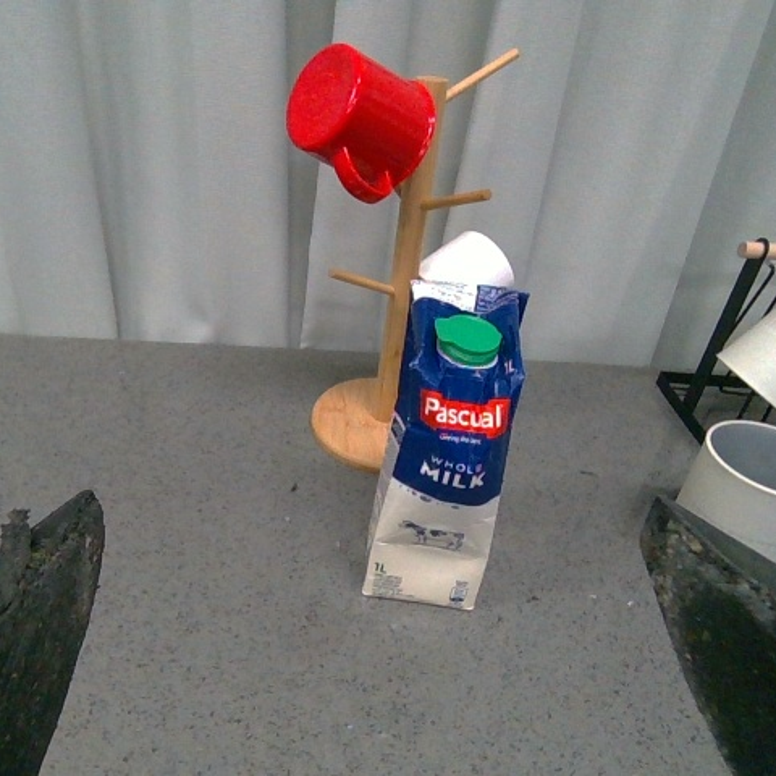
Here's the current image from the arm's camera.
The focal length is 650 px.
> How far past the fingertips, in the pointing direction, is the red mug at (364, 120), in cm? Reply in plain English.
The remaining forward travel before the fingers are even with the red mug at (364, 120) is 33.0 cm.
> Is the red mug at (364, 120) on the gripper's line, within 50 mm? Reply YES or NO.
YES
